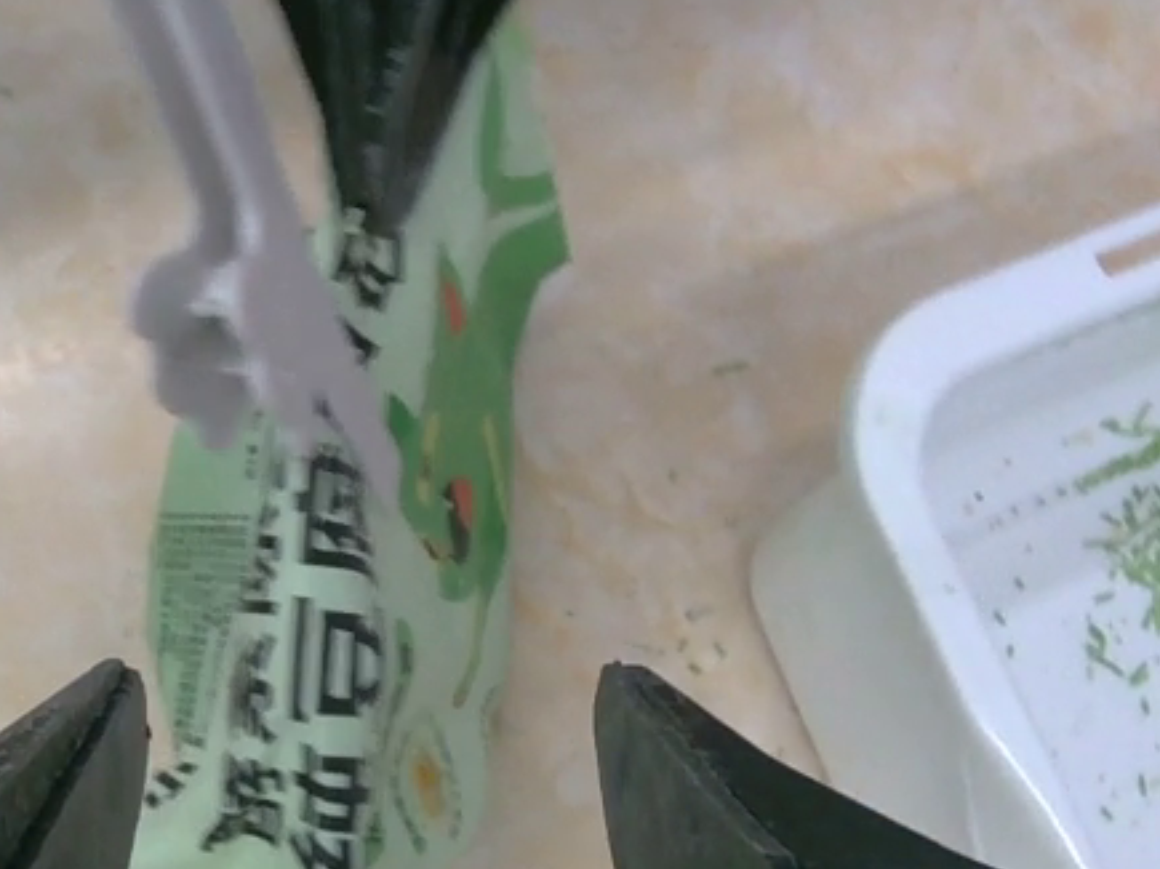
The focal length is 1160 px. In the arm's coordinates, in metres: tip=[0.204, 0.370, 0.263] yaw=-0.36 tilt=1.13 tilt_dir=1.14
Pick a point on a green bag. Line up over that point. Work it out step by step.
Green bag: pixel (326, 598)
Going straight down, the gripper lands at: (320, 738)
Offset right in the picture ≈ 0.000 m
Offset up in the picture ≈ 0.028 m
Picture right, in the arm's axes = (cos(yaw), sin(yaw)) = (cos(-0.36), sin(-0.36)) = (0.936, -0.352)
Picture up, in the arm's axes = (-sin(yaw), cos(yaw)) = (0.352, 0.936)
Move = offset right × picture right + offset up × picture up = 0.000 × (0.936, -0.352) + 0.028 × (0.352, 0.936) = (0.010, 0.026) m
Target = tip + move = (0.204, 0.370) + (0.010, 0.026) = (0.214, 0.396) m
Length of the move = √(0.010² + 0.026²) = 0.028 m
Already lined up (within 0.02 m)? 0.028 ≥ 0.02, so no
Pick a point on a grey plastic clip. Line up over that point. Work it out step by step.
Grey plastic clip: pixel (238, 323)
Going straight down, the gripper lands at: (320, 738)
Offset right in the picture ≈ -0.021 m
Offset up in the picture ≈ 0.066 m
Picture right, in the arm's axes = (cos(yaw), sin(yaw)) = (cos(-0.36), sin(-0.36)) = (0.936, -0.352)
Picture up, in the arm's axes = (-sin(yaw), cos(yaw)) = (0.352, 0.936)
Move = offset right × picture right + offset up × picture up = -0.021 × (0.936, -0.352) + 0.066 × (0.352, 0.936) = (0.004, 0.069) m
Target = tip + move = (0.204, 0.370) + (0.004, 0.069) = (0.208, 0.439) m
Length of the move = √(0.004² + 0.069²) = 0.069 m
Already lined up (within 0.02 m)? 0.069 ≥ 0.02, so no
